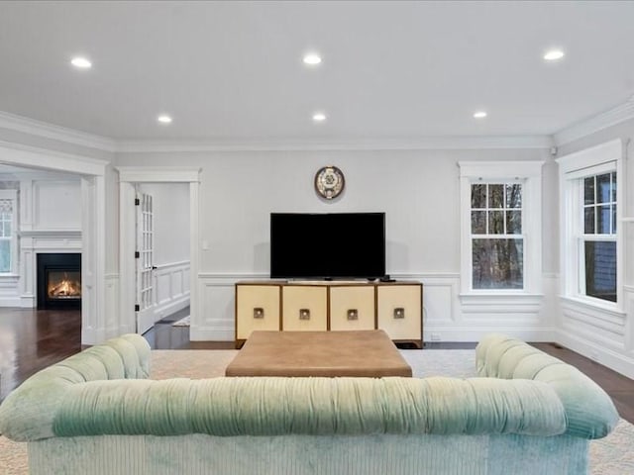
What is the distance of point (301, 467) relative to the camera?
1.38 m

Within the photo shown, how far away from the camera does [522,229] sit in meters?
5.40

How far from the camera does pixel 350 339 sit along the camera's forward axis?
3.41 meters

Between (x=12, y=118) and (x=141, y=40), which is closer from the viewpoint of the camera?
(x=141, y=40)

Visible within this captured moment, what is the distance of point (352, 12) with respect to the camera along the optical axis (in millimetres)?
2270

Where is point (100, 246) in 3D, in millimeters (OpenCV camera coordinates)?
(-2728, 119, 5285)

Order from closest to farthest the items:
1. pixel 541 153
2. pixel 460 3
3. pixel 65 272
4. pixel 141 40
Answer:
pixel 460 3, pixel 141 40, pixel 541 153, pixel 65 272

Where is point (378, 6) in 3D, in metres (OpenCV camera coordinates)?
(0.33, -1.22, 2.21)

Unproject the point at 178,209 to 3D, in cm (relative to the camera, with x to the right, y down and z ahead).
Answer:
(-260, -53, 788)

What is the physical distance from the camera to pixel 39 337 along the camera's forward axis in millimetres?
5613

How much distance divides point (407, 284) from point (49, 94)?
13.2 ft

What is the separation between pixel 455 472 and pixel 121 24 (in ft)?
9.00

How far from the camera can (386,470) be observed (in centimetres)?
137

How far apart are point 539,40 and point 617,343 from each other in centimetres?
316

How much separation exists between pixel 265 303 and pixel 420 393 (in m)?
3.73

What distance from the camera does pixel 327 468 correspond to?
1.38 m

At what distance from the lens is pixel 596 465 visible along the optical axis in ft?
7.95

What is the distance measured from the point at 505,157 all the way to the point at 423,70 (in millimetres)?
2695

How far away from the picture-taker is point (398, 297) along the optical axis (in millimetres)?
4938

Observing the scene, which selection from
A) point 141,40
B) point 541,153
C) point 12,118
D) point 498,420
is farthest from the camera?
point 541,153

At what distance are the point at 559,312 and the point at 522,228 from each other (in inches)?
44.1

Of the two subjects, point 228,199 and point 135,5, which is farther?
point 228,199

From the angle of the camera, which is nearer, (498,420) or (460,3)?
(498,420)
